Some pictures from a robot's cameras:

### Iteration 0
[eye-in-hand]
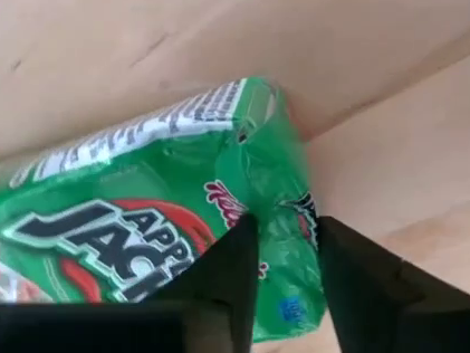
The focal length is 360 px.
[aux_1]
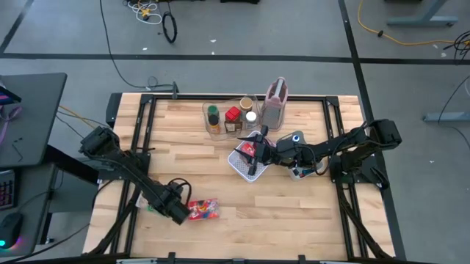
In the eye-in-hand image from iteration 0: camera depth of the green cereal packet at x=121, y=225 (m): 0.112

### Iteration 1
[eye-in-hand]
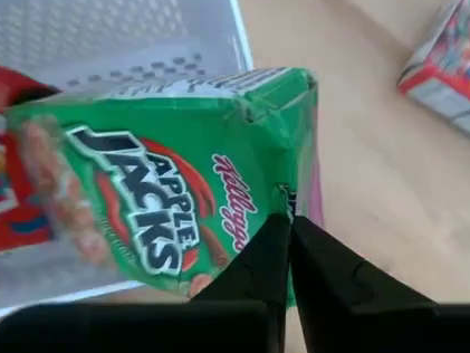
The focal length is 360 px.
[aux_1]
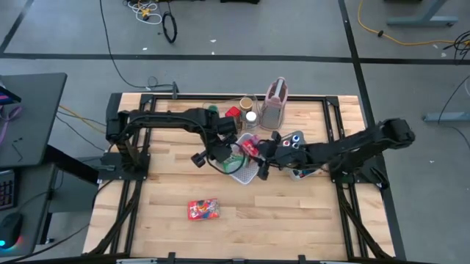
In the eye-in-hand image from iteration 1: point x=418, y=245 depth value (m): 0.236
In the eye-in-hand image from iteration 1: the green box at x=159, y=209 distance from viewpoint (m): 0.129
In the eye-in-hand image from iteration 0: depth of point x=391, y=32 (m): 0.091
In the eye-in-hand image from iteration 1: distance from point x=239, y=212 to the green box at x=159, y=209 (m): 0.031
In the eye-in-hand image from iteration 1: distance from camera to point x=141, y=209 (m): 0.131
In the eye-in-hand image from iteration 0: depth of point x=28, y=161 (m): 0.127
